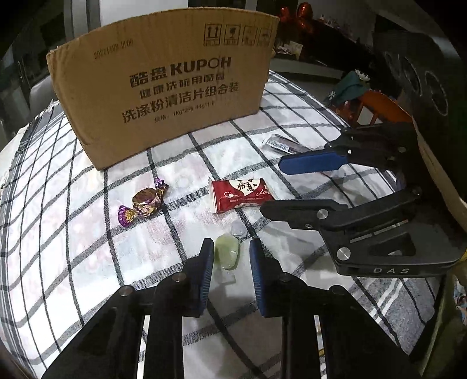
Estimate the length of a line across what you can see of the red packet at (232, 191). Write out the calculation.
Actual span: about 4.8 cm
Edges: (210, 196), (266, 185)
Span in the image = sqrt((266 - 210)^2 + (196 - 185)^2) = 57 px
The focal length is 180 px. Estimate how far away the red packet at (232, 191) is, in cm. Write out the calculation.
Depth = focal length * actual span / span in the image = 180 * 4.8 / 57 = 15.2 cm
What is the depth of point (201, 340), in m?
0.10
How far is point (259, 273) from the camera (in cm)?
8.2
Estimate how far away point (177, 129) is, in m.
0.19
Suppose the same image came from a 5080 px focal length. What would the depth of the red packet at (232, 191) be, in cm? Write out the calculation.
Depth = focal length * actual span / span in the image = 5080 * 4.8 / 57 = 427.8 cm
